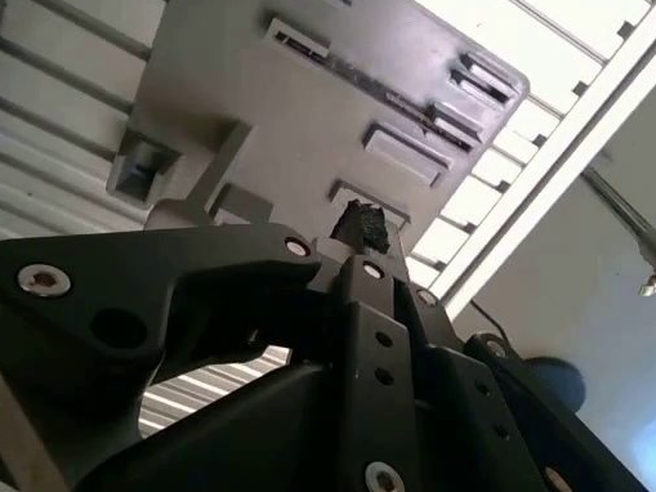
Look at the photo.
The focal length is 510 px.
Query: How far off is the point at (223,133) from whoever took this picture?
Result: 0.344 m
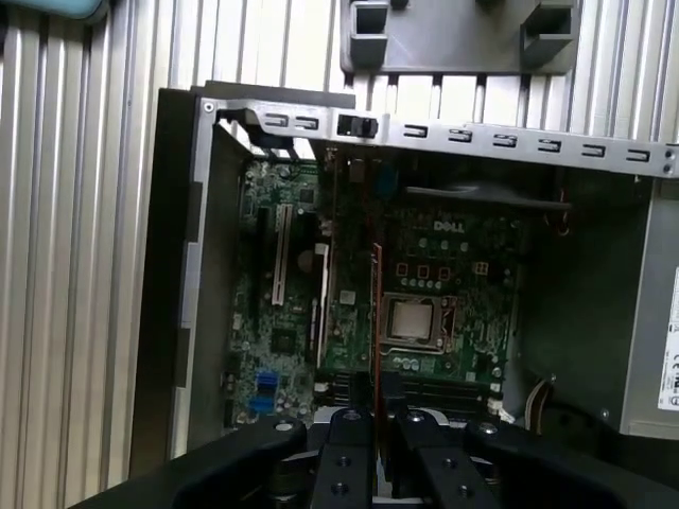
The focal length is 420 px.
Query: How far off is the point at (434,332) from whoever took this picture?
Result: 0.364 m
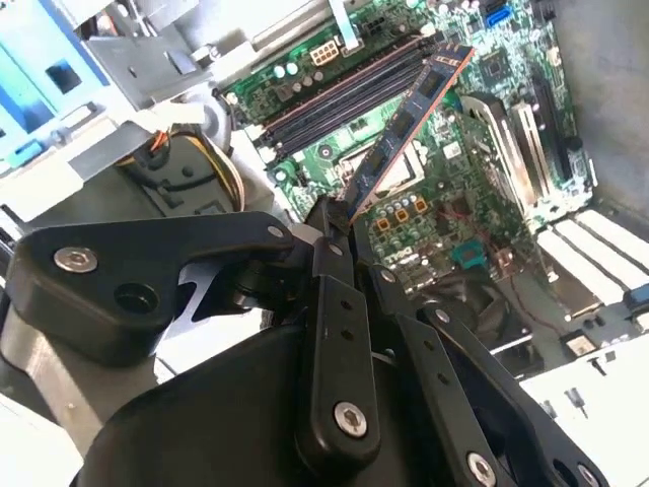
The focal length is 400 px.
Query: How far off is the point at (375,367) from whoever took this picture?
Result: 0.086 m
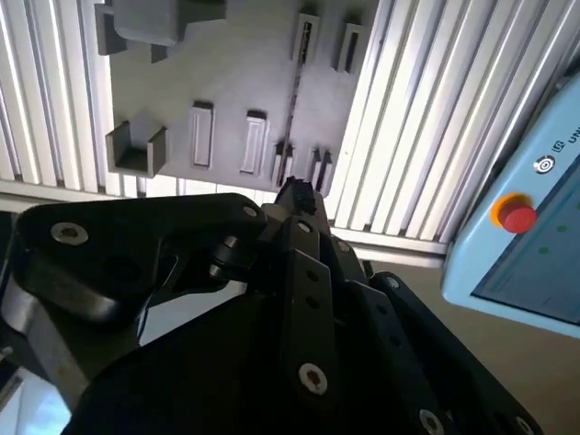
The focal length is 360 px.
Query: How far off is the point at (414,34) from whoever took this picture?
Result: 0.296 m
